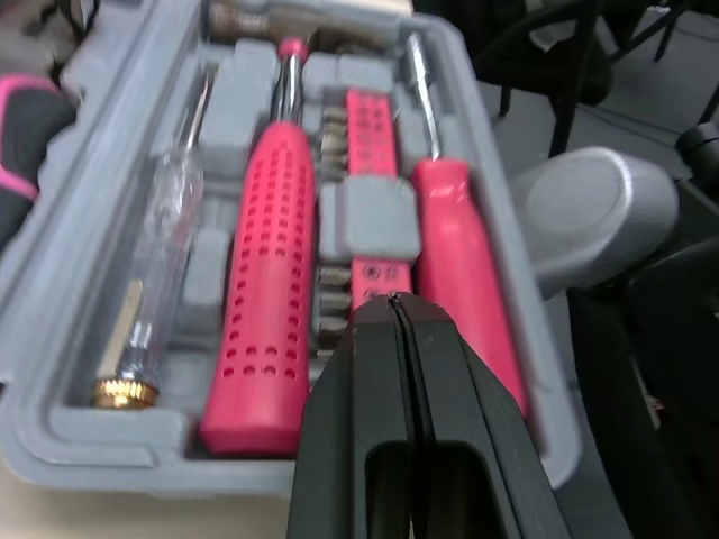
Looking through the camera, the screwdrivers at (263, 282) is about 0.108m away.
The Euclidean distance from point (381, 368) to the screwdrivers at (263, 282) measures 0.052m.
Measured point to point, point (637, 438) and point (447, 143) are 0.119m apart.
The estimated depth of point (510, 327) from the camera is 0.114m.
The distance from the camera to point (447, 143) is 0.156m.
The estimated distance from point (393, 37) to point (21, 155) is 0.149m.
